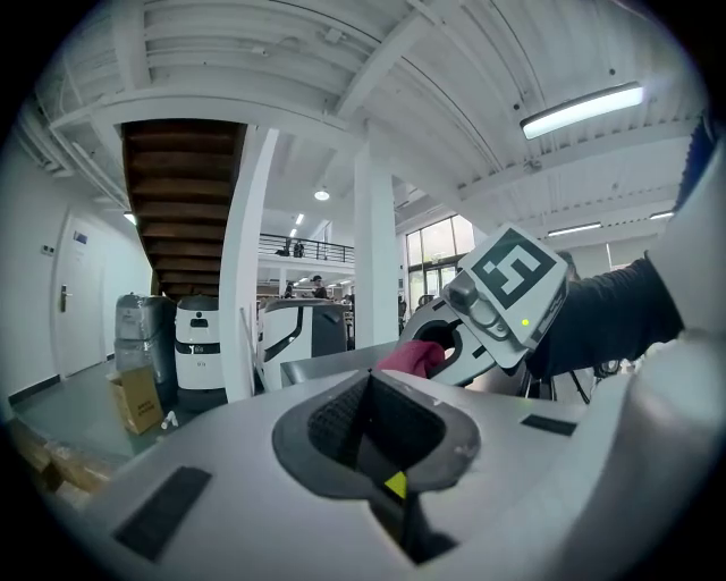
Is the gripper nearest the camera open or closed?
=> It's hard to tell
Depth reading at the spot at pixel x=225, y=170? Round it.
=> 4 ft
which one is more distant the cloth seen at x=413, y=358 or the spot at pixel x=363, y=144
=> The spot at pixel x=363, y=144
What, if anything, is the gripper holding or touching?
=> The gripper nearest the camera doesn't appear to be holding anything.
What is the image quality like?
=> Fairly clear, with strong fisheye distortion and dark corners
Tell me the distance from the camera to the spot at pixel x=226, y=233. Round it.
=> 3 ft
